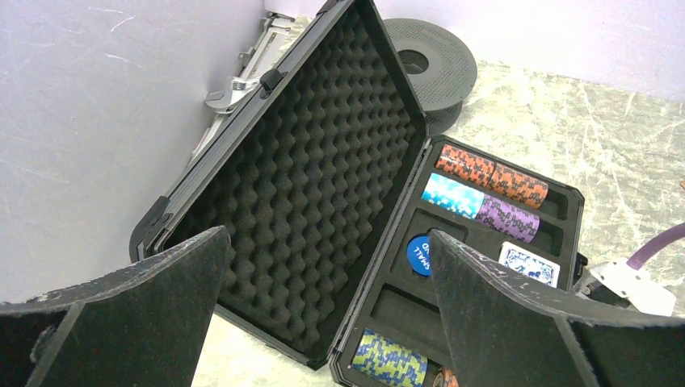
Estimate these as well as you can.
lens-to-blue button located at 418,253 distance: 413 mm
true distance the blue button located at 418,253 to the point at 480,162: 141 mm
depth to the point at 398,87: 435 mm
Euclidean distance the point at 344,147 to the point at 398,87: 122 mm
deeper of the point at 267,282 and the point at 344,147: the point at 344,147
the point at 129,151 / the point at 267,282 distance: 251 mm
